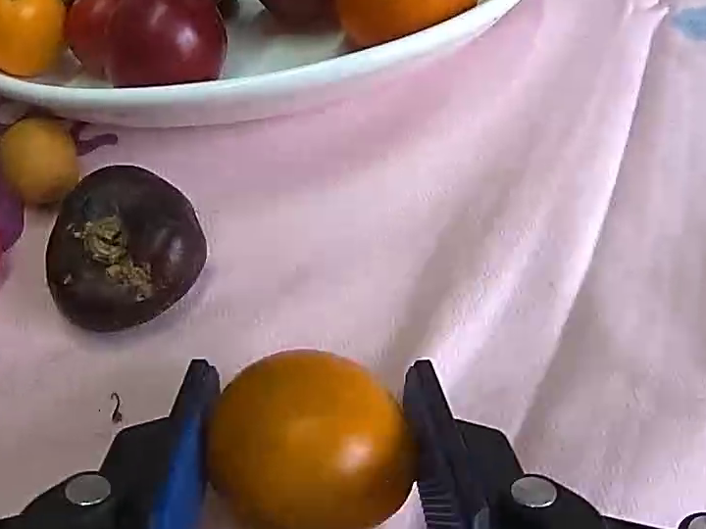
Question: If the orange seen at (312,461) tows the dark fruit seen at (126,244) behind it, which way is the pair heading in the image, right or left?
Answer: right

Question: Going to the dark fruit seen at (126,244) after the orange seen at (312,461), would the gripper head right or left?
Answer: left

